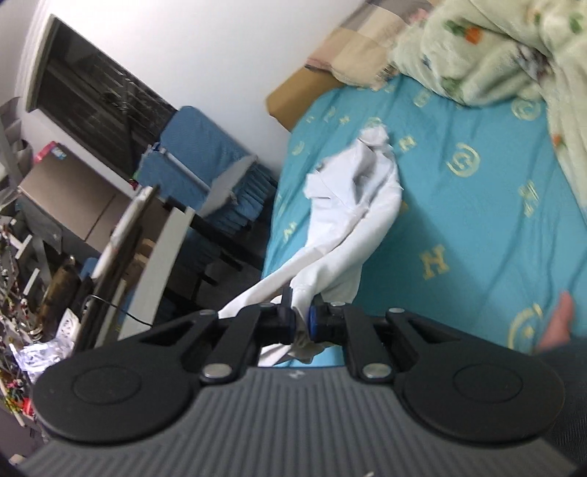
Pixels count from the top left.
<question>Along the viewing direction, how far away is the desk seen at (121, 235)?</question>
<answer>It's 794 millimetres away.</answer>
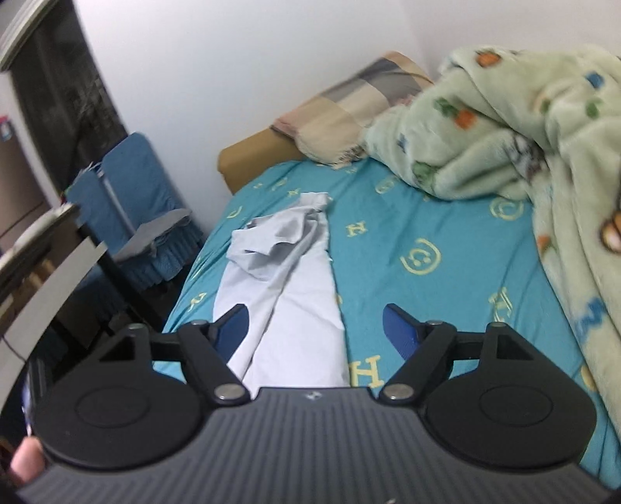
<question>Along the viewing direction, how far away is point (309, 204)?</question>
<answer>It's 709 millimetres away.</answer>
